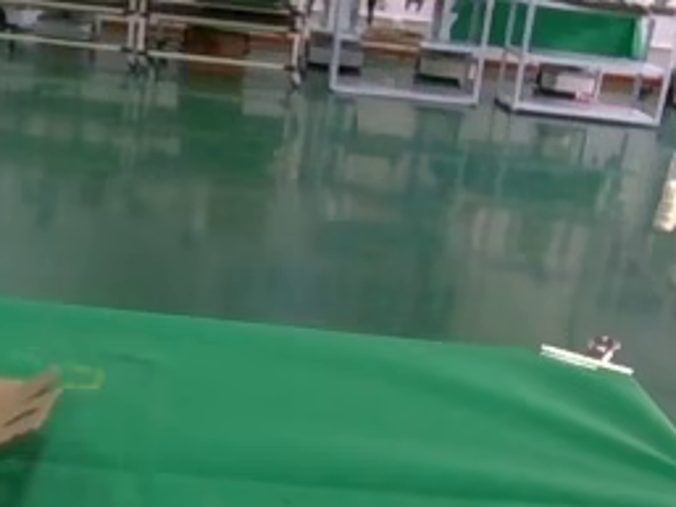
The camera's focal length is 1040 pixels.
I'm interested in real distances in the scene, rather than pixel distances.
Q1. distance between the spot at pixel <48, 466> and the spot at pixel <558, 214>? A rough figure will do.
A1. I get 14 ft.

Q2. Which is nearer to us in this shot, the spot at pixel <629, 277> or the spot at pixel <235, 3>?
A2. Closer: the spot at pixel <629, 277>

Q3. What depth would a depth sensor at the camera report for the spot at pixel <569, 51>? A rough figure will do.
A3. Depth: 22 ft.

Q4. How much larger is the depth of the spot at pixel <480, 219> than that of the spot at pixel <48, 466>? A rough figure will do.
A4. By about 13 ft.

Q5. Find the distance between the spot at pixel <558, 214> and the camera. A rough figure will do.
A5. Somewhere near 16 ft.

